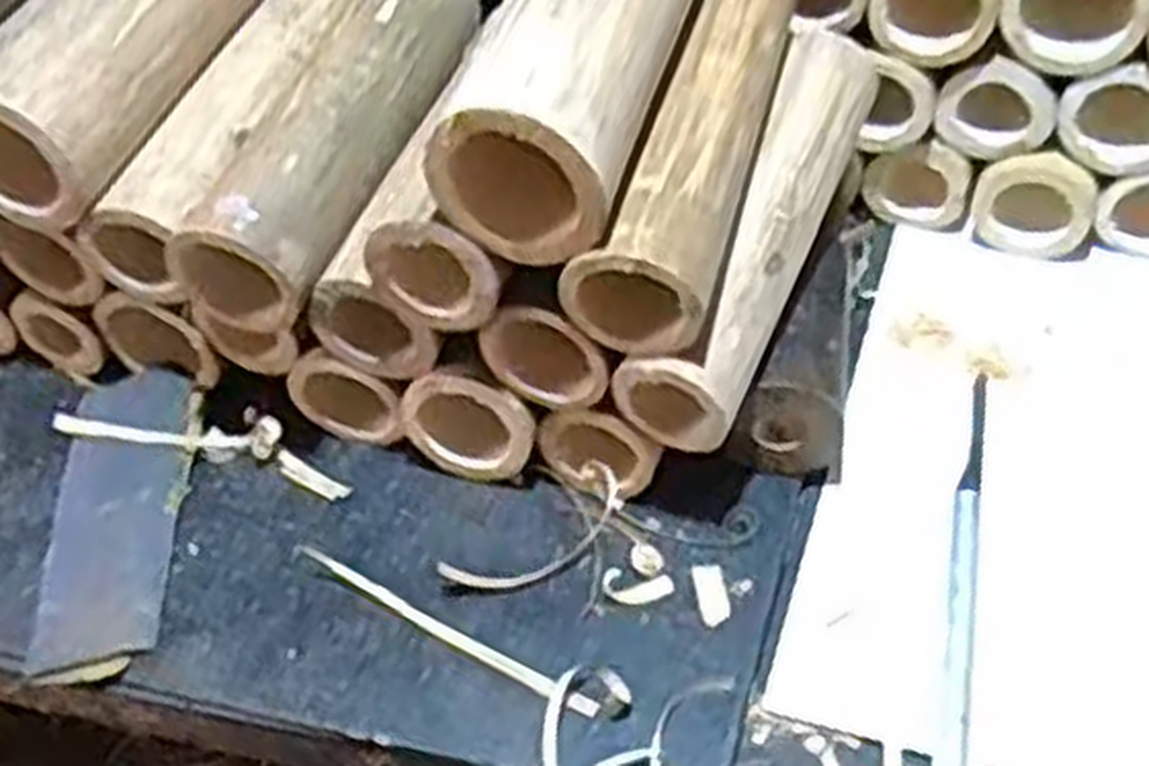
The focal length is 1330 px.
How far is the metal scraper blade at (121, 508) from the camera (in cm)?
52.2
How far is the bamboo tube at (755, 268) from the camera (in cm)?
50.4
